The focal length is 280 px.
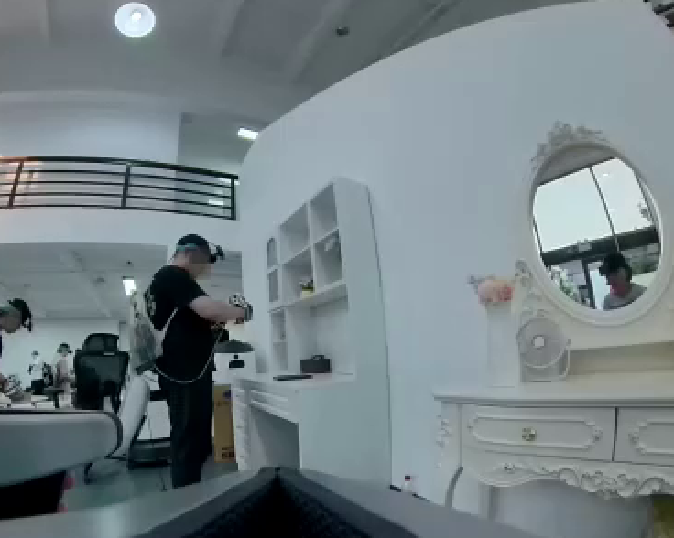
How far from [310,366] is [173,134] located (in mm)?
4127

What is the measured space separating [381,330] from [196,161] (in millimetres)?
3986

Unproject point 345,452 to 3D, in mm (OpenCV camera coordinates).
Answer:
(74, 881, 1166)

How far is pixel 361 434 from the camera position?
1261 mm

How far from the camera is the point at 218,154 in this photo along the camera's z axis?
4.234 metres

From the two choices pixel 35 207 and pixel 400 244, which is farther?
pixel 35 207

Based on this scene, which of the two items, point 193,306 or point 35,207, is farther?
point 35,207

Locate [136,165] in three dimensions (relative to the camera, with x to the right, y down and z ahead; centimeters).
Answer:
(-253.5, -151.3, 307.7)

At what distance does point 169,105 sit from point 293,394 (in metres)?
4.829

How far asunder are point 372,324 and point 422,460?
76.0cm

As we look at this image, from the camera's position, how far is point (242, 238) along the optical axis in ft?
11.305

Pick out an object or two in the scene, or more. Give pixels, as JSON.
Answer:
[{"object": "tabletop", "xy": [621, 388]}, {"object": "oval mirror", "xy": [599, 229]}]

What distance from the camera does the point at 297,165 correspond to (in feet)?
8.218

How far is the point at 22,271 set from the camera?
103.95 inches

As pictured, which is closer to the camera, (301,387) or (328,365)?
(301,387)

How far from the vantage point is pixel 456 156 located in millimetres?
1310

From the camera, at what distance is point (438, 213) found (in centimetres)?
137.3

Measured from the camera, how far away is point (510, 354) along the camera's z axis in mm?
708
